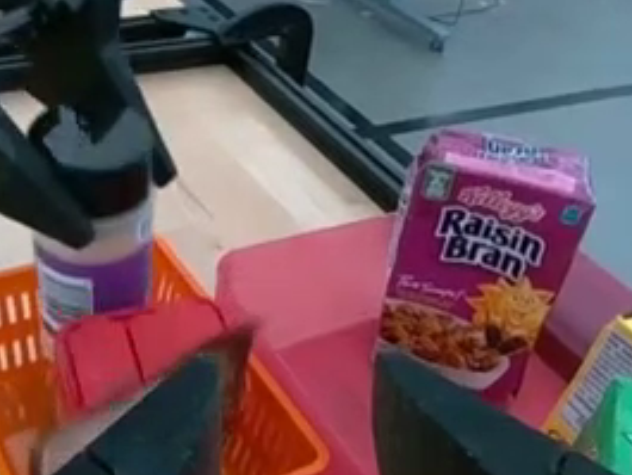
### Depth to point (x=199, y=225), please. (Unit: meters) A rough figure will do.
0.48 meters

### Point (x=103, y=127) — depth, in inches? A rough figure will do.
11 inches

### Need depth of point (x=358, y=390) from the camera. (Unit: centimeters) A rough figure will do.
39 centimeters

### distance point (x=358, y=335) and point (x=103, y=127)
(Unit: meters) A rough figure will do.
0.21 meters

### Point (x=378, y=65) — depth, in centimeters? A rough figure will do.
283 centimeters

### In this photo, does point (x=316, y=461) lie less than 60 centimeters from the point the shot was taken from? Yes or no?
yes

